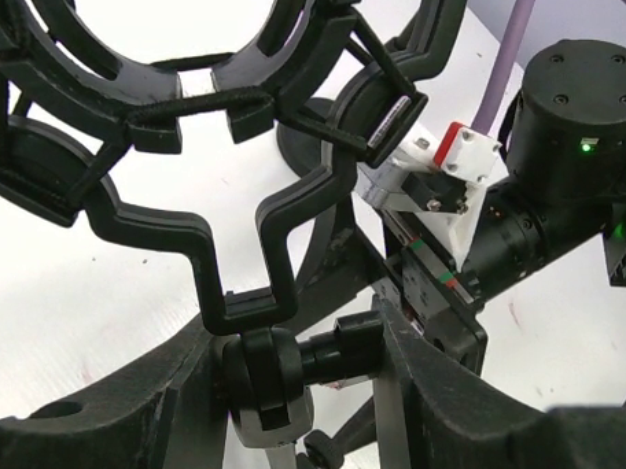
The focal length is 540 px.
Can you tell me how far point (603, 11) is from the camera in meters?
0.719

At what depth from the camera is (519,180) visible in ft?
0.909

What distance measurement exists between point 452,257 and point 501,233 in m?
0.049

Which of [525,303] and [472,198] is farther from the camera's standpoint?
[525,303]

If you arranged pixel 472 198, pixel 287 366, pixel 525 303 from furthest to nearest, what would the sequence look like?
1. pixel 525 303
2. pixel 472 198
3. pixel 287 366

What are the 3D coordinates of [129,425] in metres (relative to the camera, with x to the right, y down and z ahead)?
(-0.023, 0.024, 0.067)

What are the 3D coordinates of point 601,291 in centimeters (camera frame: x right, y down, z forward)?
(35.3, 6.9, 64.0)

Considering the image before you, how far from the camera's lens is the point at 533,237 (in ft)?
0.930

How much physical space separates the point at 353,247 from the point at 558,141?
0.128 m

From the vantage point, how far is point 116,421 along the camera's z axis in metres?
0.067

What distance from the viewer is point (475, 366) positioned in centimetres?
23.7

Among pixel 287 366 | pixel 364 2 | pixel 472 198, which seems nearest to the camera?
pixel 287 366

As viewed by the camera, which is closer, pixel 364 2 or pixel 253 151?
pixel 253 151

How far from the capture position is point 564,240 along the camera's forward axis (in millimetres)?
290

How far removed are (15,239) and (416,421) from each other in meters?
0.404

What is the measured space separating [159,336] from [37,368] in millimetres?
84

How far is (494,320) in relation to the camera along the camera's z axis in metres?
0.552

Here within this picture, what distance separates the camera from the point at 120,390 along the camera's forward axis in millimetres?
84

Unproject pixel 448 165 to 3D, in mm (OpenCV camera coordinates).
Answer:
(52, -27, 207)

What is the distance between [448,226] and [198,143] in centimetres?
32.4

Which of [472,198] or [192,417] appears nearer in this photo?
[192,417]

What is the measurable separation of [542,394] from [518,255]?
0.319m

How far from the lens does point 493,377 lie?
1.700 feet
